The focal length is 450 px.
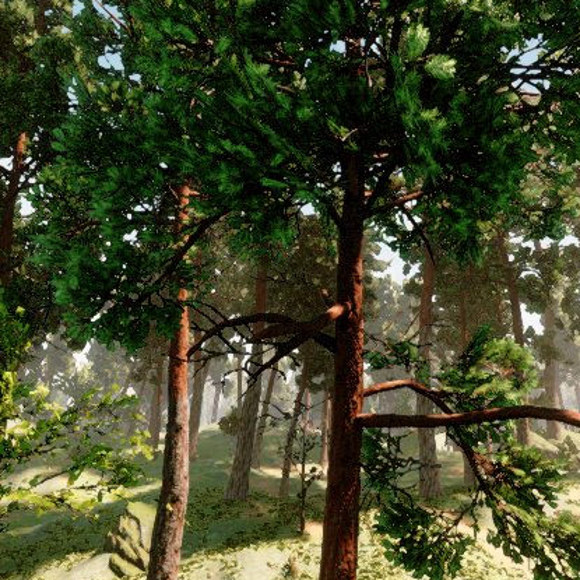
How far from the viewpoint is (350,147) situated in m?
3.91

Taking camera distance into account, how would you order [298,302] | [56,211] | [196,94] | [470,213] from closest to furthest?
[196,94] → [470,213] → [56,211] → [298,302]

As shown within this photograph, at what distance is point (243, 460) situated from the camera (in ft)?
98.4

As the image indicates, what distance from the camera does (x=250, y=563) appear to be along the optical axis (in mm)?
19770

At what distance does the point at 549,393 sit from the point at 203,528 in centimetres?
5736

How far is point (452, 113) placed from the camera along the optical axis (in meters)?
3.06

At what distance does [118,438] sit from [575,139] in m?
75.4

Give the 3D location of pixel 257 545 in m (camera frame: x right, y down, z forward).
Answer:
(-1.51, 11.34, 20.90)

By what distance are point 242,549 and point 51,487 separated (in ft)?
97.9

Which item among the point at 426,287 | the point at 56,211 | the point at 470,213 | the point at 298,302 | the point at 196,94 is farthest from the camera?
the point at 298,302

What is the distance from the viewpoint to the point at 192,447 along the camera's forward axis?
51506 millimetres

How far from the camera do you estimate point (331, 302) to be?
784cm

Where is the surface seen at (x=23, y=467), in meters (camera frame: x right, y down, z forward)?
(-28.06, 18.40, 47.00)

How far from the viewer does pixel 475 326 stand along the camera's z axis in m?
45.3

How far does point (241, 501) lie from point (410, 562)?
79.6ft

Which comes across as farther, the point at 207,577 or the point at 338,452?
the point at 207,577

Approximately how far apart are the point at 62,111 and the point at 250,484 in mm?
32689

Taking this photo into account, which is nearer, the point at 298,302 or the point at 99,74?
the point at 99,74

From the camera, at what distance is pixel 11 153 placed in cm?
2347

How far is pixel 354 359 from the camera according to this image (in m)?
6.44

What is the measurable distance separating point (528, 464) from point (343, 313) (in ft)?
13.7

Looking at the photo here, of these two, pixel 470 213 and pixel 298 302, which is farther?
pixel 298 302

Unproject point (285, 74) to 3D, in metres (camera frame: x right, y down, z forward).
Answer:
(-0.10, -4.33, 8.65)
